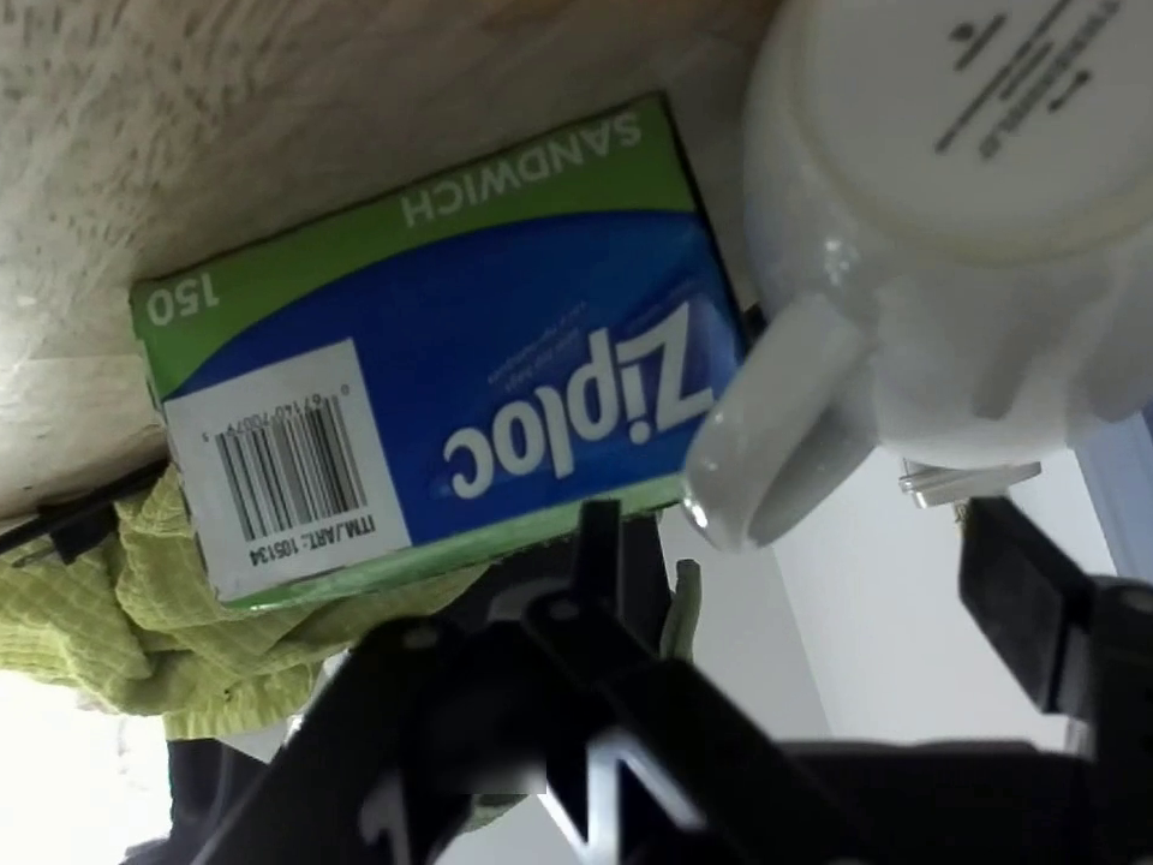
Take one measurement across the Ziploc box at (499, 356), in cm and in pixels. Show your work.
True size ≈ 12.3 cm
Edges: (180, 471), (725, 276)
Apparent size = √((725 − 180)² + (471 − 276)²) = 579 px
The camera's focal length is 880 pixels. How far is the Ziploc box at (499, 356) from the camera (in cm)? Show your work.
Distance from the camera = focal length × true size / apparent size = 880 × 12.3 / 579 = 18.7 cm
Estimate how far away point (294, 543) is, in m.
0.18
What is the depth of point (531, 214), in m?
0.18
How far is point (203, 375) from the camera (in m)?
0.19
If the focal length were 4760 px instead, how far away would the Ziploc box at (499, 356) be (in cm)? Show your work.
Distance from the camera = focal length × true size / apparent size = 4760 × 12.3 / 579 = 101.1 cm
